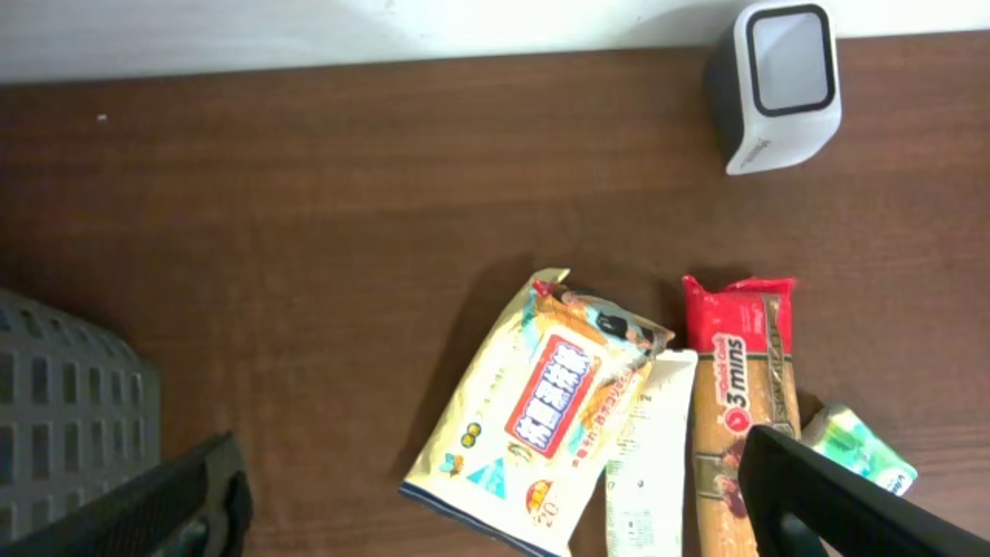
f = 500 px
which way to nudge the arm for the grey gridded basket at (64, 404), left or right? left
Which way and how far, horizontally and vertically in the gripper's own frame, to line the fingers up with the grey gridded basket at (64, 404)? left by 24.7 centimetres and down by 11.6 centimetres
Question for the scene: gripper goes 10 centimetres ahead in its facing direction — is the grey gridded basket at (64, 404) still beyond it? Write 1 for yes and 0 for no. 1
